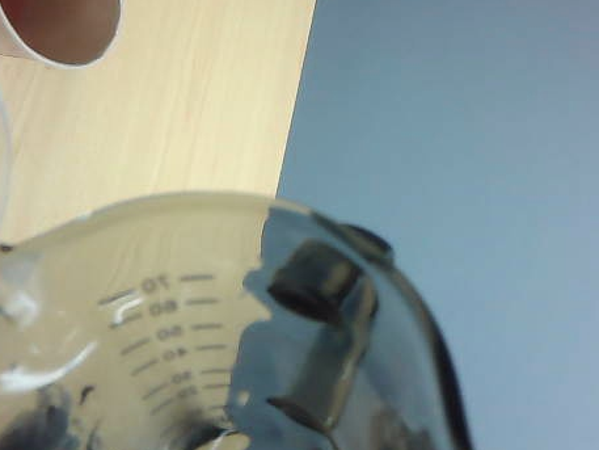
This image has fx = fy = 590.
Operator: Is the spot at 84,26 nearer the camera than the spot at 503,160, or is it the reverse?
(A) the spot at 503,160
(B) the spot at 84,26
Robot: (B) the spot at 84,26
Operator: How far away from the viewer does the spot at 591,388 sit?
(A) 21 inches
(B) 12 inches
Robot: (A) 21 inches
Operator: Compute the depth of the spot at 392,163 in camera coordinates.
(A) 12 inches
(B) 3 inches
(C) 6 inches
(D) 25 inches
Robot: (D) 25 inches
Operator: I'd like the distance from the camera to the spot at 25,19.
(A) 12 inches
(B) 5 inches
(C) 8 inches
Robot: (A) 12 inches
Operator: If you stretched a string from the spot at 503,160 straight to the spot at 84,26, how long would it be?
(A) 17 inches
(B) 26 inches
(C) 40 inches
(D) 60 inches
Robot: (A) 17 inches
Operator: What distance separates the spot at 591,388 from the spot at 1,85?
(A) 20 inches
(B) 10 inches
(C) 5 inches
Robot: (A) 20 inches
Operator: What depth would a depth sensor at the camera report for the spot at 557,38?
(A) 23 inches
(B) 15 inches
(C) 6 inches
(D) 10 inches
Robot: (A) 23 inches
Operator: Depth reading at the spot at 1,85?
(A) 13 inches
(B) 22 inches
Robot: (A) 13 inches
